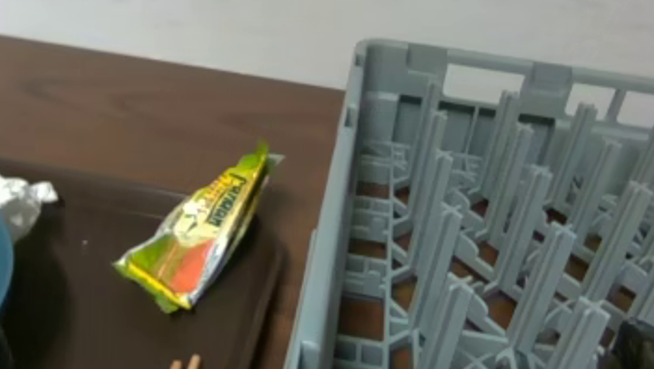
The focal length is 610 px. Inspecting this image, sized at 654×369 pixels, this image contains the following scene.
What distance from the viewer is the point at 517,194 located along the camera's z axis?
410 mm

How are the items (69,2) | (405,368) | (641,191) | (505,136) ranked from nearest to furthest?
(405,368)
(641,191)
(505,136)
(69,2)

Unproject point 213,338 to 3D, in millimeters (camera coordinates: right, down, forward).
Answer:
(-59, 80, 315)

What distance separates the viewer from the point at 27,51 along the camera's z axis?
23.59 inches

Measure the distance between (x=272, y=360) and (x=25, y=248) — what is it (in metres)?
0.166

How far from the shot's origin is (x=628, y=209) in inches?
13.31

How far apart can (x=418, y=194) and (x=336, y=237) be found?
173 mm

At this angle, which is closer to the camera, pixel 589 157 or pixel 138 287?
pixel 138 287

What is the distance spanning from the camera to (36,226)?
37.0 centimetres

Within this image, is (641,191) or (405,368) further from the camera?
(641,191)

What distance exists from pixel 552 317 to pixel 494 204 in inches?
4.12

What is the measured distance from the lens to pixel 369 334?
1.068 ft

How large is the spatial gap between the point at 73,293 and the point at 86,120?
211mm

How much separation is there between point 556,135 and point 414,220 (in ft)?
0.445

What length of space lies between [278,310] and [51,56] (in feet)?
1.343

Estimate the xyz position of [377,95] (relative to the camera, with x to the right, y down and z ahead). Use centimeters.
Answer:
(3.8, -6.8, 46.2)

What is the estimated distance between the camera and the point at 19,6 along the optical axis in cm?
61.1

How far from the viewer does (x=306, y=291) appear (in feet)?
0.690

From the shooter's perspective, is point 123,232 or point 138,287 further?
point 123,232

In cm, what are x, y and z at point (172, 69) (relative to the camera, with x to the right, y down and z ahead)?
(-15.7, -11.6, 60.1)

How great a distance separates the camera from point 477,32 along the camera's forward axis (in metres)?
0.564

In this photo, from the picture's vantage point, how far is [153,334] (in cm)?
31.2

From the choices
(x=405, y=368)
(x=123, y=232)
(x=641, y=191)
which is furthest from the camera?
(x=123, y=232)
